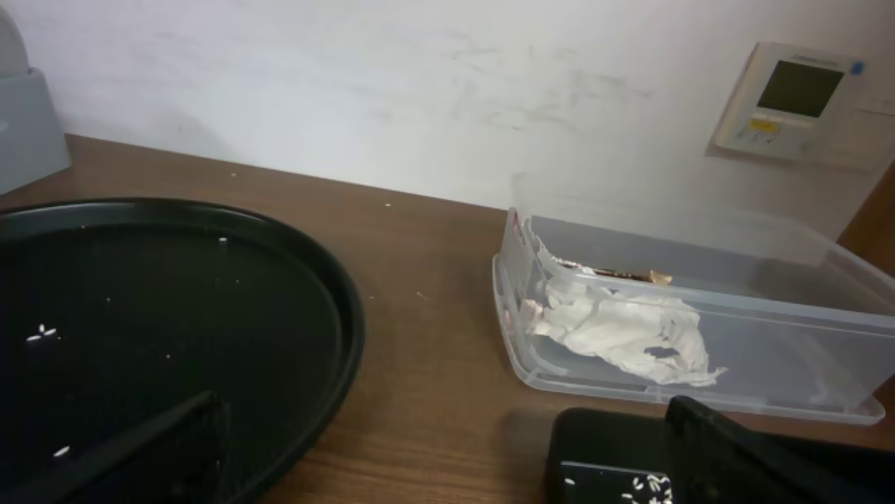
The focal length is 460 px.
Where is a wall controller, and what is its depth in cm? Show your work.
Location: (790, 100)
Opposite edges: (800, 161), (822, 52)
Size in pixels = √((822 - 800)² + (161 - 52)²) = 111 px
Actual size ≈ 12.6 cm
Depth = focal length · actual size / size in pixels = 460 · 12.6 / 111 = 52.2 cm
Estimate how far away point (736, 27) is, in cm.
50.5
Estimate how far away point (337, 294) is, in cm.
38.7
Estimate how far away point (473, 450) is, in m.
0.289
